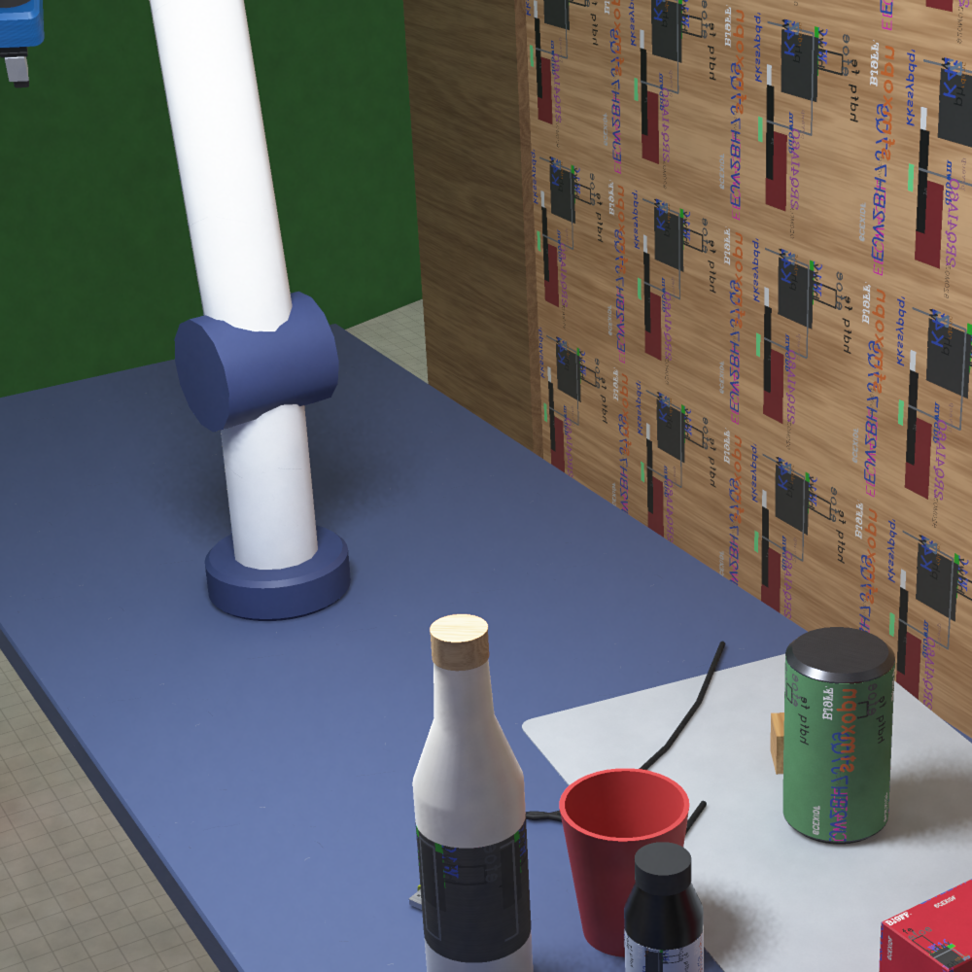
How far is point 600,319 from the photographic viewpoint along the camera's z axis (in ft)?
7.095

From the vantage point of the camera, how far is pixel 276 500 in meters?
1.499

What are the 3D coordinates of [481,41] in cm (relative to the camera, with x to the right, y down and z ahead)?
(-0.8, -83.4, 364.3)

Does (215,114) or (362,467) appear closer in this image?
(215,114)

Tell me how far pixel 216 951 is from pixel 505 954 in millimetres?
202

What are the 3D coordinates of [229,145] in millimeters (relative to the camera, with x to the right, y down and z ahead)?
(-185, -246, 1404)

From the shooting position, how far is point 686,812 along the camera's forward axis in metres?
1.097

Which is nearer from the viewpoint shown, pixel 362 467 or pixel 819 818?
pixel 819 818

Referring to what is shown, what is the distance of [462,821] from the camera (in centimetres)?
102.2

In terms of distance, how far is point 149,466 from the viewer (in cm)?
181.1

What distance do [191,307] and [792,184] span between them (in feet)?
8.834

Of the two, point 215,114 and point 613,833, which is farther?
point 215,114

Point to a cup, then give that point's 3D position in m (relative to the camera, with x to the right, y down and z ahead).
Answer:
(611, 858), at (0.070, 0.208, 1.083)

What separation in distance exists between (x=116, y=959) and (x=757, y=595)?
3.409 feet

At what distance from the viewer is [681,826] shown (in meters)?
1.092

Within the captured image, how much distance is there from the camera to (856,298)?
174.4cm

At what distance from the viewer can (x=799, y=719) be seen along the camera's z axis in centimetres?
118.4

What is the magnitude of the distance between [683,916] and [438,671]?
183 millimetres
